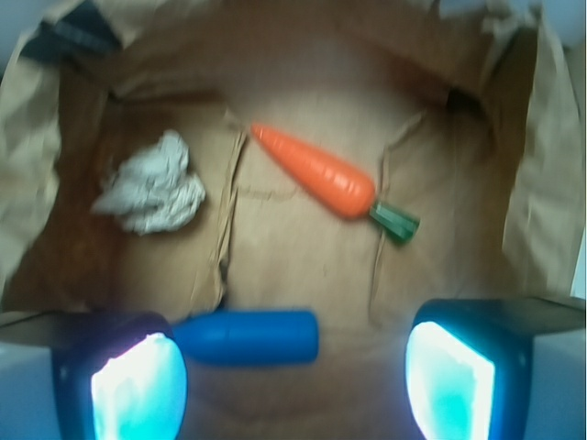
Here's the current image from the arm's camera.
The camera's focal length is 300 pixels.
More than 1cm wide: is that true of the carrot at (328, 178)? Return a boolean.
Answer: true
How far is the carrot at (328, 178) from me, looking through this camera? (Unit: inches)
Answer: Around 7.5in.
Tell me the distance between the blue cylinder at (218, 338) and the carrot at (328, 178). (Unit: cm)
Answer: That's roughly 11.7cm.
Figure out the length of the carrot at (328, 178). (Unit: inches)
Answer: It's 3.7in long.
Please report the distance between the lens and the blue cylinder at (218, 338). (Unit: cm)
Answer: Maybe 17.4cm.
